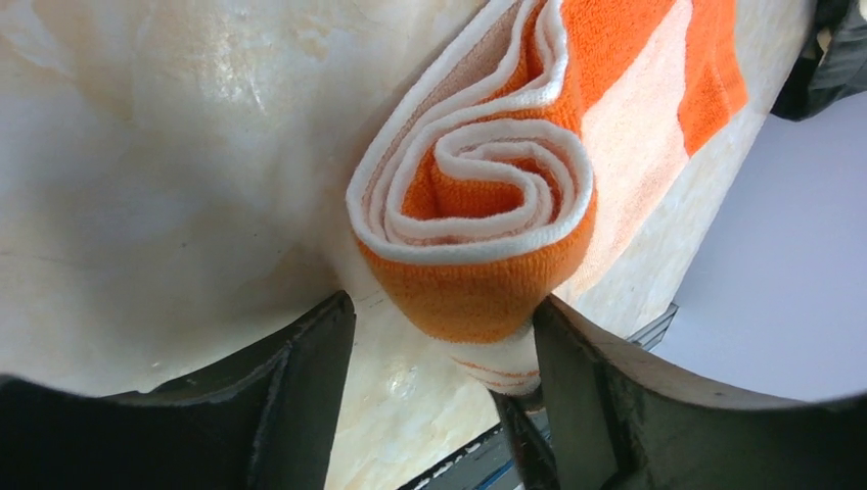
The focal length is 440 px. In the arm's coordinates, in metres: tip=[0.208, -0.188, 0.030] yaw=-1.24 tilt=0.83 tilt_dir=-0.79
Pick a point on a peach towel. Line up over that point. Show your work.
Peach towel: at (546, 130)
Going straight down, the gripper lands at: (393, 272)
Error right in the image ≈ 0.022 m
Error up in the image ≈ 0.058 m
Image right, in the arm's axes = (cos(yaw), sin(yaw)) = (cos(-1.24), sin(-1.24)) = (0.325, -0.946)
Image up, in the arm's axes = (-sin(yaw), cos(yaw)) = (0.946, 0.325)
Move = error right × image right + error up × image up = 0.022 × (0.325, -0.946) + 0.058 × (0.946, 0.325) = (0.062, -0.002) m
Target = tip + move = (0.208, -0.188) + (0.062, -0.002) = (0.270, -0.190) m
Distance to move = √(0.062² + (-0.002)²) = 0.062 m
Lined up before the move (within 0.02 m)? 0.062 ≥ 0.02, so no
